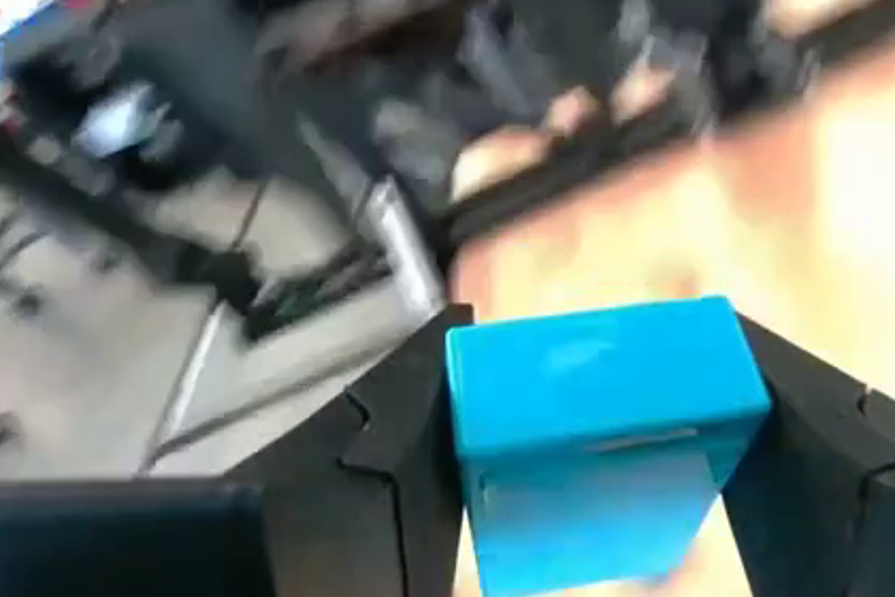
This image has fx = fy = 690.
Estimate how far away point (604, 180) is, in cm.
73.1
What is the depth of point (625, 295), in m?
0.591
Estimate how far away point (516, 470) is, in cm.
7.7
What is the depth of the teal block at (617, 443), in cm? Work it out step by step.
Physical size ≈ 3.4 cm
Edge pixels: (460, 467), (762, 422)
Size in pixels = sqrt((762 - 460)^2 + (467 - 422)^2) = 305 px
Distance = focal length * physical size / size in pixels = 690 * 3.4 / 305 = 7.7 cm
